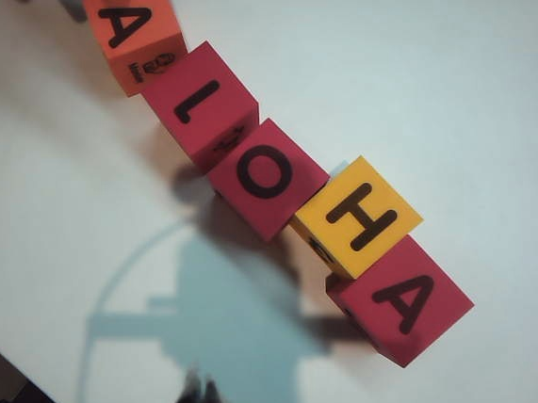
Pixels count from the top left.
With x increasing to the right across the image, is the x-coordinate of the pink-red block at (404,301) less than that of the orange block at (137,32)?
No.
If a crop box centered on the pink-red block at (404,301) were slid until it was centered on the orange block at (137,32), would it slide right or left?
Left.
